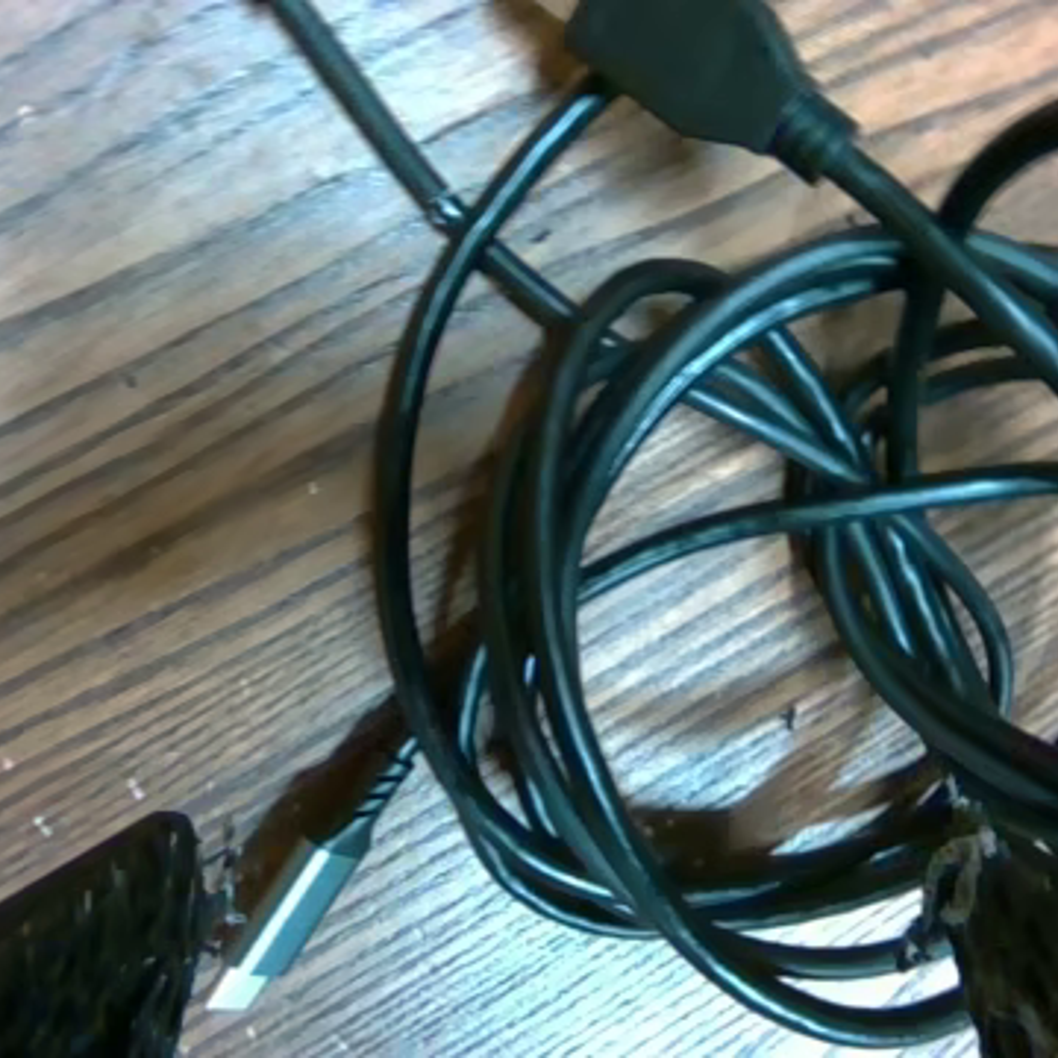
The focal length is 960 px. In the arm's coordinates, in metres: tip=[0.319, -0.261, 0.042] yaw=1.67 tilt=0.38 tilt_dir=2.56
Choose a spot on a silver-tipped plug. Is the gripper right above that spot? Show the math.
Silver-tipped plug: at (283, 938)
Going straight down, the gripper lands at: (533, 765)
Offset right in the picture ≈ -0.032 m
Offset up in the picture ≈ -0.030 m
Picture right, in the arm's axes = (cos(yaw), sin(yaw)) = (cos(1.67), sin(1.67)) = (-0.099, 0.995)
Picture up, in the arm's axes = (-sin(yaw), cos(yaw)) = (-0.995, -0.099)
Move = offset right × picture right + offset up × picture up = -0.032 × (-0.099, 0.995) + (-0.030) × (-0.995, -0.099) = (0.033, -0.029) m
Goal = tip + move = (0.319, -0.261) + (0.033, -0.029) = (0.352, -0.290) m
Length of the move = √(0.033² + (-0.029)²) = 0.044 m
Lined up (within 0.02 m)? 0.044 ≥ 0.02, so no
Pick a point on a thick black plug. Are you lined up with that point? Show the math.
Thick black plug: at (695, 60)
Going straight down, the gripper lands at: (533, 765)
Offset right in the picture ≈ 0.018 m
Offset up in the picture ≈ 0.084 m
Picture right, in the arm's axes = (cos(yaw), sin(yaw)) = (cos(1.67), sin(1.67)) = (-0.099, 0.995)
Picture up, in the arm's axes = (-sin(yaw), cos(yaw)) = (-0.995, -0.099)
Move = offset right × picture right + offset up × picture up = 0.018 × (-0.099, 0.995) + 0.084 × (-0.995, -0.099) = (-0.085, 0.010) m
Goal = tip + move = (0.319, -0.261) + (-0.085, 0.010) = (0.234, -0.251) m
Length of the move = √((-0.085)² + 0.010²) = 0.086 m
Lined up (within 0.02 m)? 0.086 ≥ 0.02, so no
